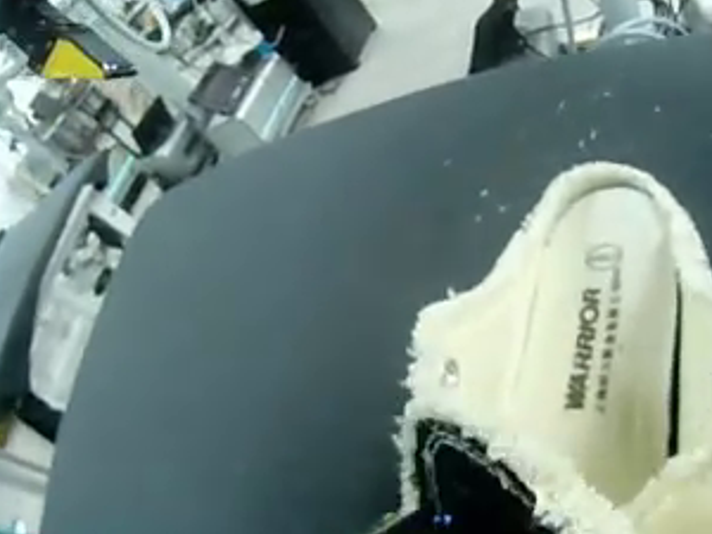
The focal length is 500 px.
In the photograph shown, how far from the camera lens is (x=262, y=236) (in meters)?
0.41

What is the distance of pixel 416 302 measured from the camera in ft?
0.91

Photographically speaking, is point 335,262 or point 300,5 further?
point 300,5

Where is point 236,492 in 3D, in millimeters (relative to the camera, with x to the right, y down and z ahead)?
(-78, 134, 280)

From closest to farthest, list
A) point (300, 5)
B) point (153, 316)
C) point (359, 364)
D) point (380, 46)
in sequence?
point (359, 364), point (153, 316), point (300, 5), point (380, 46)

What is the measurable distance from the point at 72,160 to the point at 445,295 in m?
3.97

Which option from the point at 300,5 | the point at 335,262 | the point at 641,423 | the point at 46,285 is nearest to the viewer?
the point at 641,423

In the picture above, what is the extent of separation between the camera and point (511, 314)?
17.8 centimetres

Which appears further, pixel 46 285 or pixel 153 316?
pixel 46 285

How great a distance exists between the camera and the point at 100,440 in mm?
410

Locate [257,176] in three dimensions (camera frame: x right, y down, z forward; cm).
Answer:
(-9.6, -8.8, 47.5)

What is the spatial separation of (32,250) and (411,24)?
73.51 inches

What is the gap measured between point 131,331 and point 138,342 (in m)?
0.03

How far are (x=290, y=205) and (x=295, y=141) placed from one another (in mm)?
93

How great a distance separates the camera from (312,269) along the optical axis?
34.6 cm

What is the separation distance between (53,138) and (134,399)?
3.70 m

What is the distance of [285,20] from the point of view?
6.588 feet

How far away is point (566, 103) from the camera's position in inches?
11.73

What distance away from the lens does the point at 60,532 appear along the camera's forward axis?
389 mm

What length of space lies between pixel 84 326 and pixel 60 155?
1.57 metres

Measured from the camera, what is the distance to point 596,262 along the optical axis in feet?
0.62

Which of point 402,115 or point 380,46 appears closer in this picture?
point 402,115

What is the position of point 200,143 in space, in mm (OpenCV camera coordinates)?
(-755, -600, 2293)
